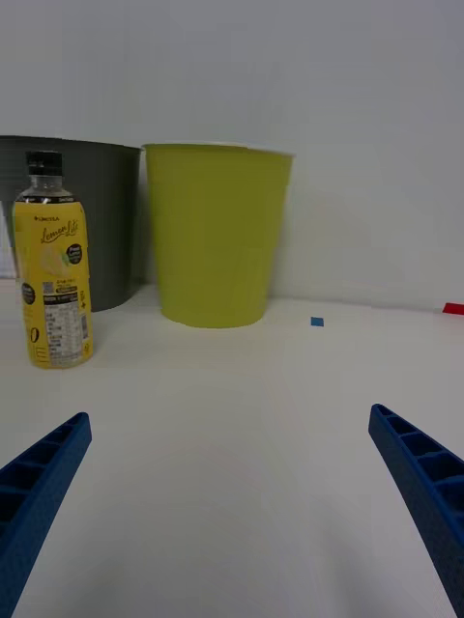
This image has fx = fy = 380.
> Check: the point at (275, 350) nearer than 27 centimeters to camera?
No.
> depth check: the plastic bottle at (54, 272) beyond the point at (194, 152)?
No.
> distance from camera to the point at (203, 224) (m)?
0.463 meters.
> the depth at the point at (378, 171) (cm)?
57.7 centimeters.
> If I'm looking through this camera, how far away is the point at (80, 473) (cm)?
25.5 centimeters.
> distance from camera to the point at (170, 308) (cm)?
53.3 centimeters.
